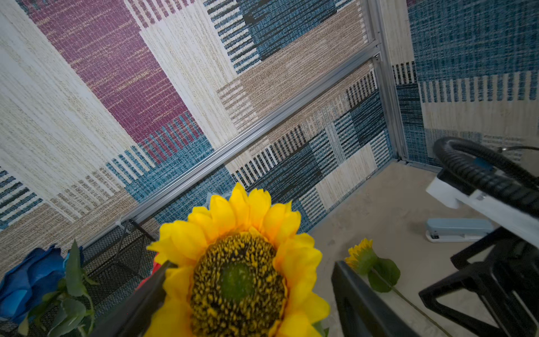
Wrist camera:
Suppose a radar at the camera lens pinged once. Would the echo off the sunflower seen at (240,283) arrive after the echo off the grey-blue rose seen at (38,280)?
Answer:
No
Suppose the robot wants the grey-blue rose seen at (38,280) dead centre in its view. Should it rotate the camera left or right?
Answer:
Left
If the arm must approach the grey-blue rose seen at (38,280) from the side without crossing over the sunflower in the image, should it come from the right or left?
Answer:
Left
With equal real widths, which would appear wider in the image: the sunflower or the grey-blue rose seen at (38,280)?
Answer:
The sunflower
